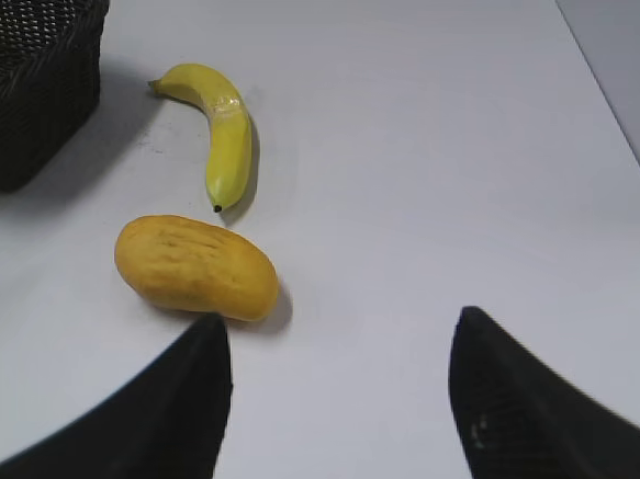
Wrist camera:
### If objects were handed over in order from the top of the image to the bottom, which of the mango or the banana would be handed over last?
the mango

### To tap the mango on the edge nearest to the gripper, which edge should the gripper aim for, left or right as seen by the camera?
right

